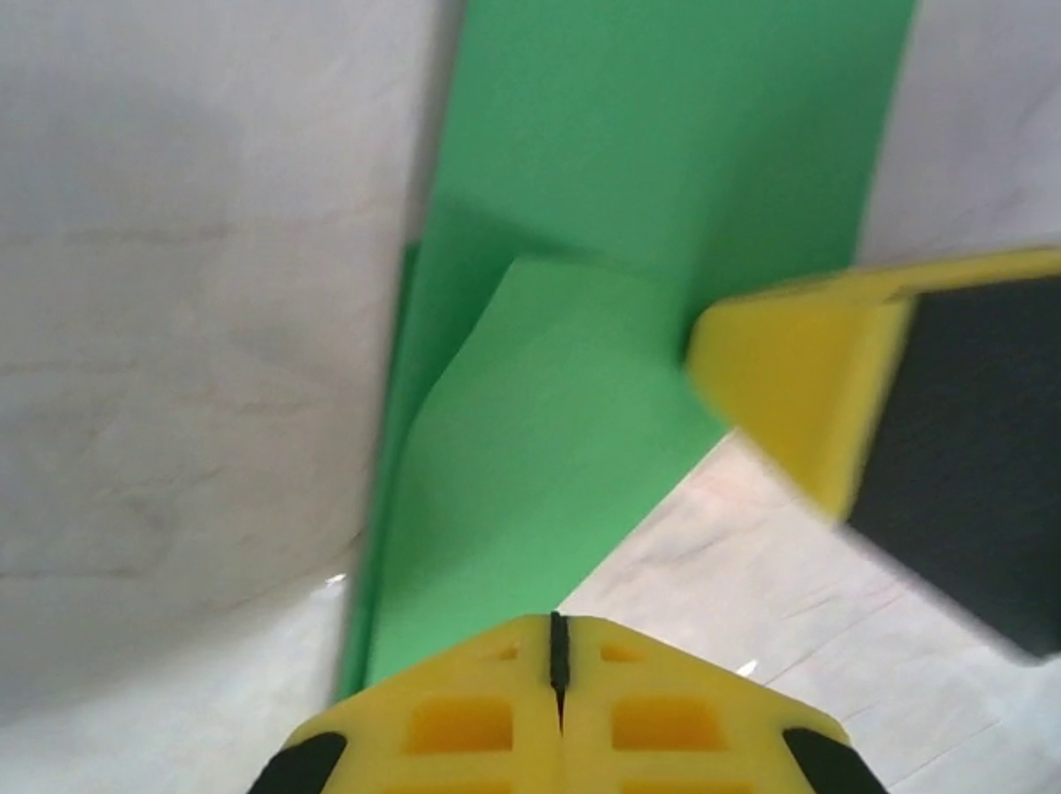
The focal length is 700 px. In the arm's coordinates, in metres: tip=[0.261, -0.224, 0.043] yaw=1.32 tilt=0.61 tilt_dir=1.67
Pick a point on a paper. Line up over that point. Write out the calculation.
Paper: pixel (671, 145)
Going straight down, the gripper lands at: (463, 567)
Offset right in the image ≈ 0.040 m
Offset up in the image ≈ 0.068 m
Image right, in the arm's axes = (cos(yaw), sin(yaw)) = (cos(1.32), sin(1.32)) = (0.248, 0.969)
Image up, in the arm's axes = (-sin(yaw), cos(yaw)) = (-0.969, 0.248)
Move = offset right × image right + offset up × image up = 0.040 × (0.248, 0.969) + 0.068 × (-0.969, 0.248) = (-0.056, 0.056) m
Target = tip + move = (0.261, -0.224) + (-0.056, 0.056) = (0.205, -0.168) m
Length of the move = √((-0.056)² + 0.056²) = 0.079 m
Lined up before the move (within 0.02 m)? 0.079 ≥ 0.02, so no
